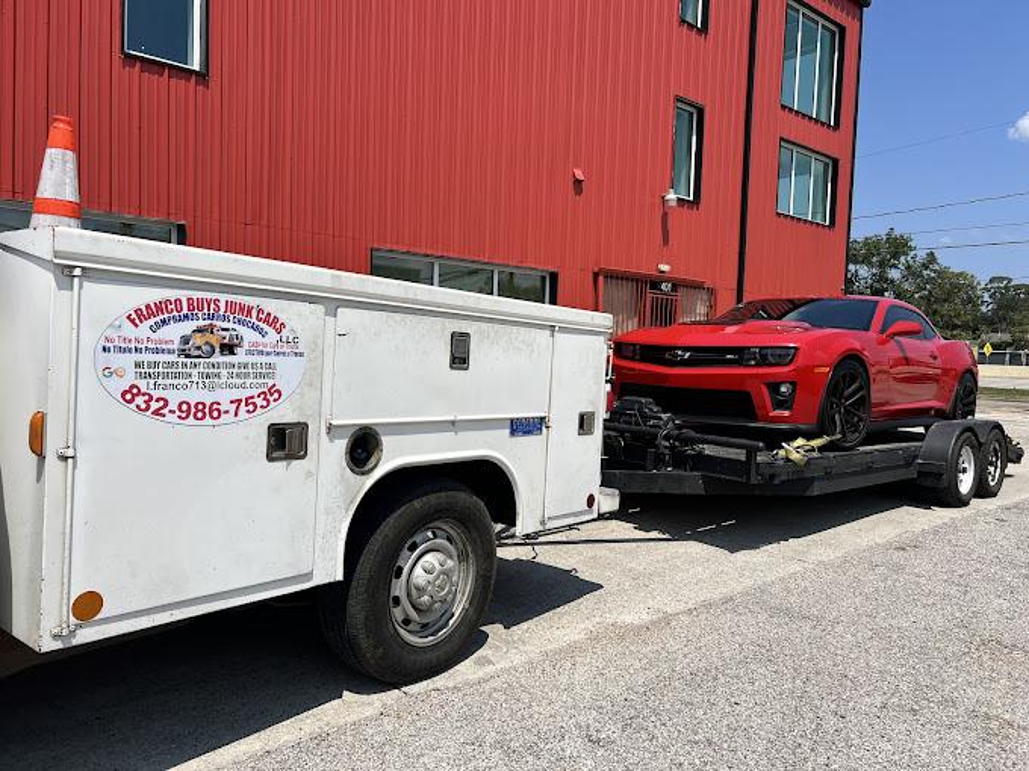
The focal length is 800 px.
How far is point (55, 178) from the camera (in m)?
2.774
